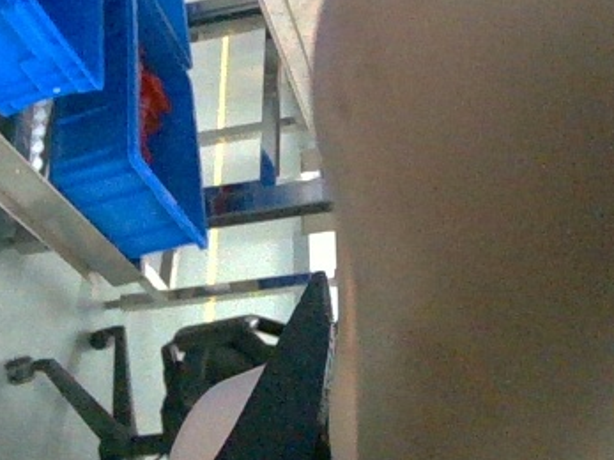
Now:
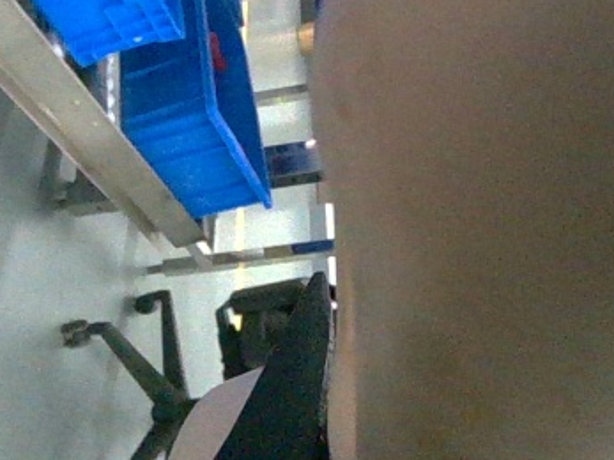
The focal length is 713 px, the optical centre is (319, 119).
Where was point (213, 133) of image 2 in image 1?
[136, 178]
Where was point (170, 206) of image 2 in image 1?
[104, 247]
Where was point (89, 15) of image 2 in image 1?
[5, 68]
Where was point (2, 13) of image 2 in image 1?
out of view
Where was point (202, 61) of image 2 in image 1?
[129, 108]
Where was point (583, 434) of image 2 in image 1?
on the gripper
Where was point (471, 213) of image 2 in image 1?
on the gripper
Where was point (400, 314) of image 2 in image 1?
on the gripper
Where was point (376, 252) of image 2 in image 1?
on the gripper
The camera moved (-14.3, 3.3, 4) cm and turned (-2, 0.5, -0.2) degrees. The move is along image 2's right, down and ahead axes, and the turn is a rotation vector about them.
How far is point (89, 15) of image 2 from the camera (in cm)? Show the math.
Match in image 1: (5, 68)
Lens distortion: small
With the camera's turn undone = (5, 68) rotated by (2, -0.5, 0.2) degrees = (-3, 42)
Disparity in x = -3 - 89 = -92 px
Pixels from centre = -3 - 319 = -322 px
Depth = (focal length · move right - pixels from centre · move ahead) / disparity = (713 · (-14.3) - (-322) · 4) / (-92) = (-10195.9 - (-1288)) / (-92) = -8907.9 / (-92) = 96.8 cm
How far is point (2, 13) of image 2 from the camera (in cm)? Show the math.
Match in image 1: out of view, so can't triangulate
Depth ≈ 84.7 cm
